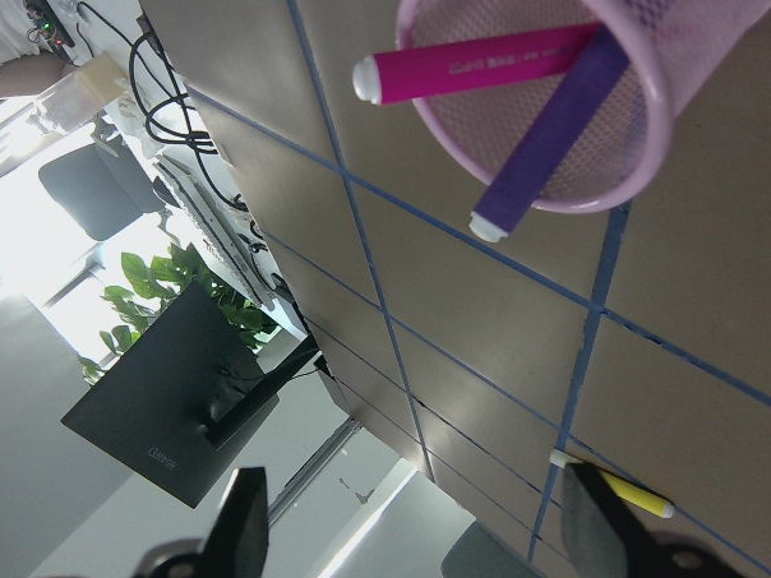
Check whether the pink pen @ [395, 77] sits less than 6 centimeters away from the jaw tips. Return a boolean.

false

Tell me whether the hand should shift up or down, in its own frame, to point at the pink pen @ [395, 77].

up

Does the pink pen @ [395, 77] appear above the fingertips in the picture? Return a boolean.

true

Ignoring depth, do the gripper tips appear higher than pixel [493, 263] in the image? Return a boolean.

false

